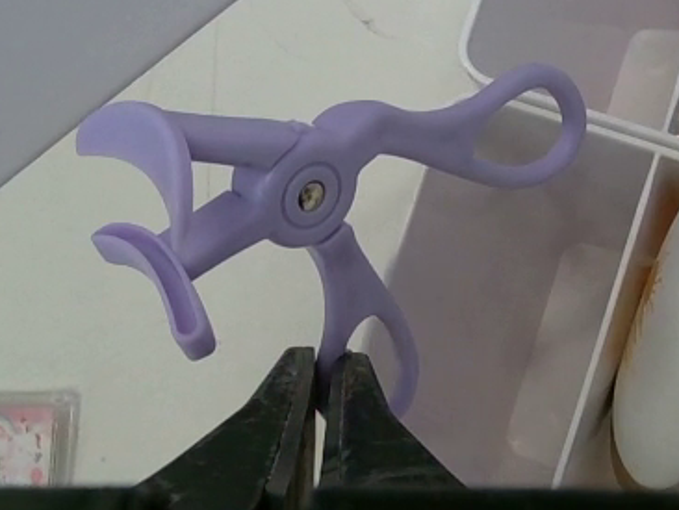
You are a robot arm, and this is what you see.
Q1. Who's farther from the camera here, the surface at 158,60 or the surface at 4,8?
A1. surface at 158,60

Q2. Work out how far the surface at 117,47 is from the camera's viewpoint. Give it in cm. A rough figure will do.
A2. 41

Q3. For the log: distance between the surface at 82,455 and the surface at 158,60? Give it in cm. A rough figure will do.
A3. 23

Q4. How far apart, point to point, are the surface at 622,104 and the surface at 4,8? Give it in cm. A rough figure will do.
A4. 30

